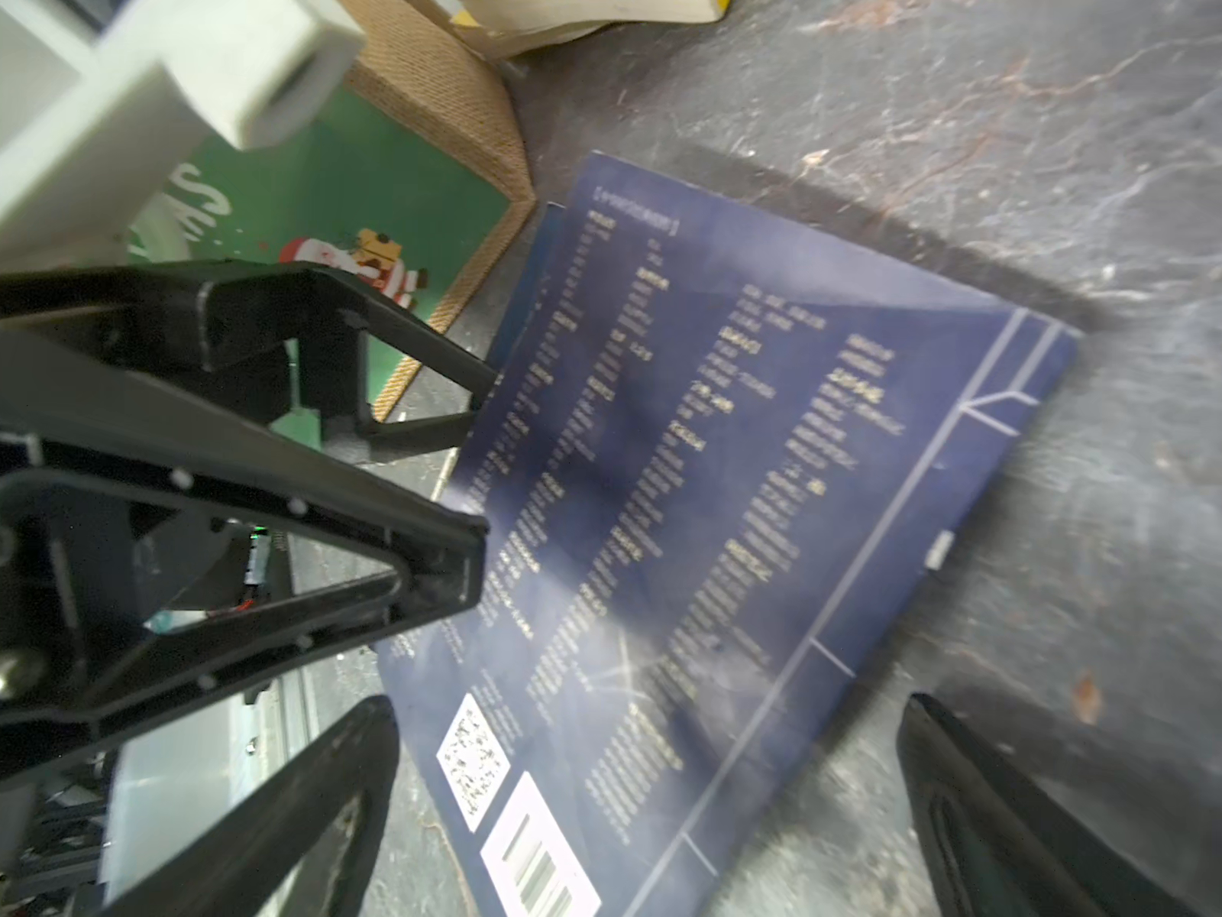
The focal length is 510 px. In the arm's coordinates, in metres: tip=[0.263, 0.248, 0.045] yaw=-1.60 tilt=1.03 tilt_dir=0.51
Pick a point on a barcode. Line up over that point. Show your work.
Barcode: pixel (537, 873)
Going straight down, the gripper lands at: (714, 725)
Error right in the image ≈ -0.057 m
Error up in the image ≈ -0.037 m
Image right, in the arm's axes = (cos(yaw), sin(yaw)) = (cos(-1.60), sin(-1.60)) = (-0.029, -1.000)
Image up, in the arm's axes = (-sin(yaw), cos(yaw)) = (1.000, -0.029)
Move = error right · image right + error up · image up = -0.057 · (-0.029, -1.000) + (-0.037) · (1.000, -0.029) = (-0.035, 0.058) m
New position = tip + move = (0.263, 0.248) + (-0.035, 0.058) = (0.228, 0.306) m
Length of the move = √((-0.035)² + 0.058²) = 0.068 m
Lined up already (within 0.02 m)? 0.068 ≥ 0.02, so no
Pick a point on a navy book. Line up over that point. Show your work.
Navy book: pixel (761, 406)
Going straight down, the gripper lands at: (714, 725)
Error right in the image ≈ 0.020 m
Error up in the image ≈ 0.061 m
Image right, in the arm's axes = (cos(yaw), sin(yaw)) = (cos(-1.60), sin(-1.60)) = (-0.029, -1.000)
Image up, in the arm's axes = (-sin(yaw), cos(yaw)) = (1.000, -0.029)
Move = error right · image right + error up · image up = 0.020 · (-0.029, -1.000) + 0.061 · (1.000, -0.029) = (0.060, -0.022) m
New position = tip + move = (0.263, 0.248) + (0.060, -0.022) = (0.323, 0.226) m
Length of the move = √(0.060² + (-0.022)²) = 0.064 m
Lined up already (within 0.02 m)? 0.064 ≥ 0.02, so no
